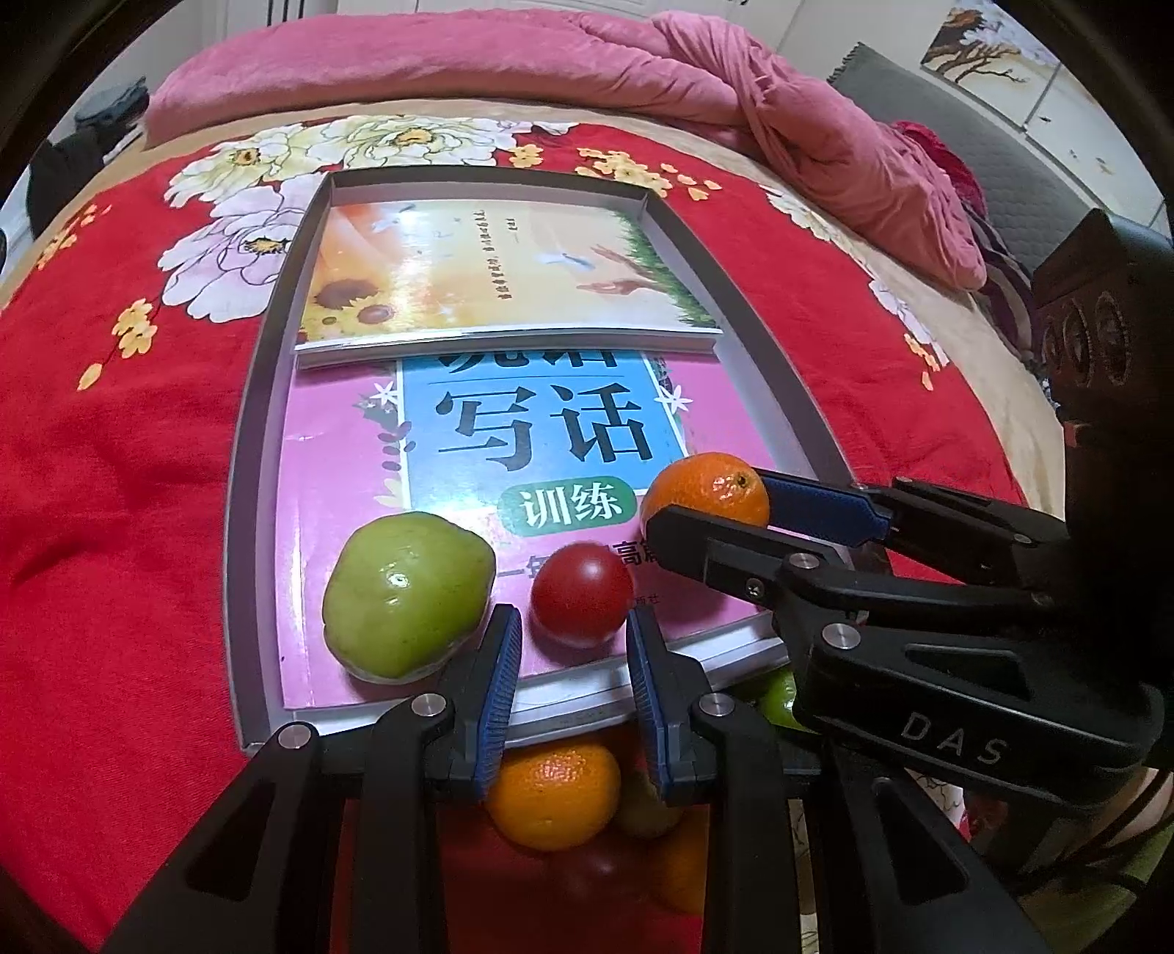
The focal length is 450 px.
Of the round red tomato at [585, 594] and the green apple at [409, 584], which is smaller once you account for perspective? -> the round red tomato
Work out the camera-relative left/right, up/down and forward/back move that takes the green apple at [409, 584] to the spot where the round red tomato at [585, 594] is. -> right: 4.1 cm, down: 0.5 cm and forward: 1.6 cm
